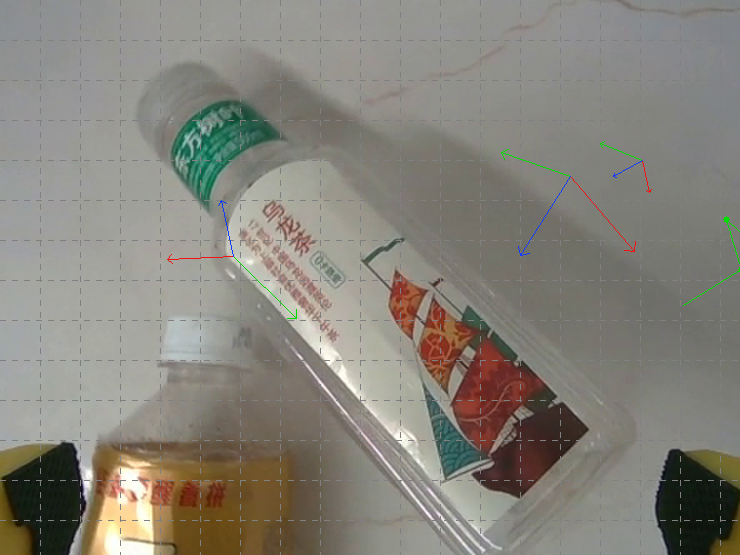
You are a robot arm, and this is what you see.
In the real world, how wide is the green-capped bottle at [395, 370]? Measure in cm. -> The physical width of the green-capped bottle at [395, 370] comes out to 5.4 cm.
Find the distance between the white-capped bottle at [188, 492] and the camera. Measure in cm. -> The depth of the white-capped bottle at [188, 492] is 17.2 cm.
